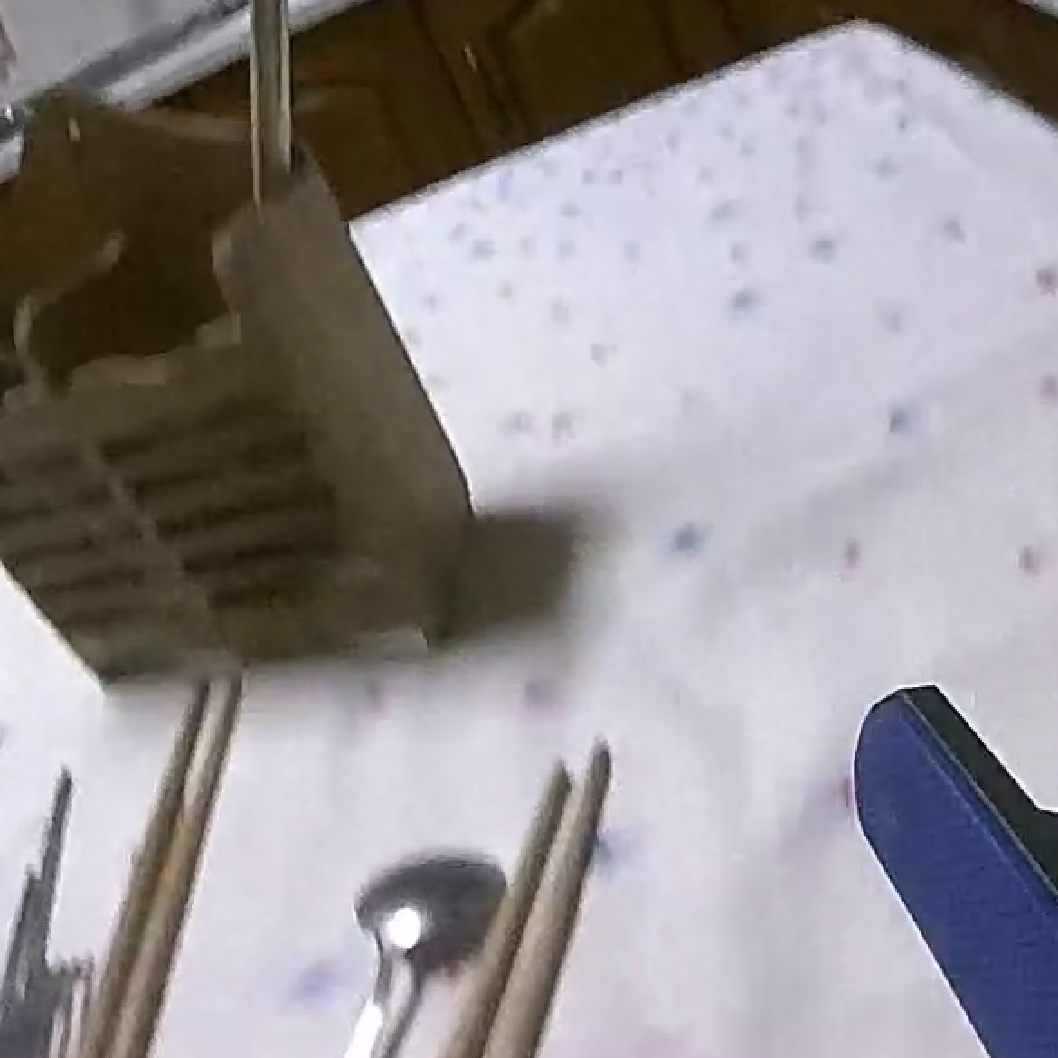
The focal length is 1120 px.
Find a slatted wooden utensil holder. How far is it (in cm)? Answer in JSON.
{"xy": [212, 471], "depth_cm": 30.5}
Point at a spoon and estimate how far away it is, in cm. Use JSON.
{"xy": [424, 912], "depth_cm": 24.0}
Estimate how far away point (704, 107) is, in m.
0.578
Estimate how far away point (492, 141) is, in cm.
134.3
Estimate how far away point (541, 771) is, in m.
0.262
